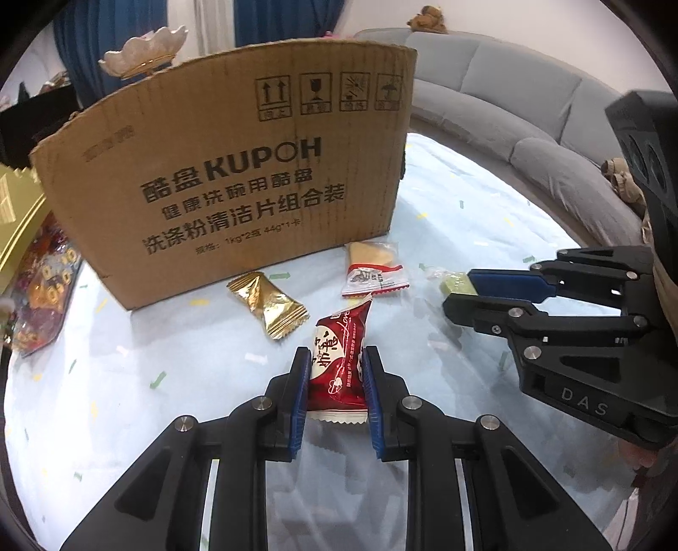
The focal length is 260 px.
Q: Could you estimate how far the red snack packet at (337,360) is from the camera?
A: approx. 10.8 cm
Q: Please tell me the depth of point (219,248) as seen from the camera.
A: approx. 15.9 cm
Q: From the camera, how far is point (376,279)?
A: approx. 17.3 cm
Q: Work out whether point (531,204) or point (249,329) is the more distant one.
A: point (531,204)
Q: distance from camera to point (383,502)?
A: approx. 9.7 cm
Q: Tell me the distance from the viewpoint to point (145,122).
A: approx. 7.9 cm
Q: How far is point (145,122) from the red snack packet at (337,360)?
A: approx. 14.5 cm
